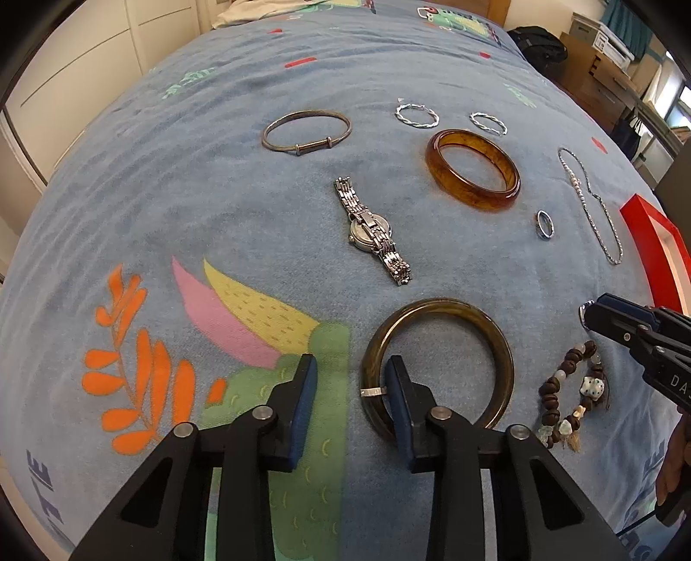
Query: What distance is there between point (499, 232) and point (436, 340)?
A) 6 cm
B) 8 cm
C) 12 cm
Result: B)
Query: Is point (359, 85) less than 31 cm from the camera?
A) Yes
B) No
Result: A)
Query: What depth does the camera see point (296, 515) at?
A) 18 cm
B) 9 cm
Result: B)
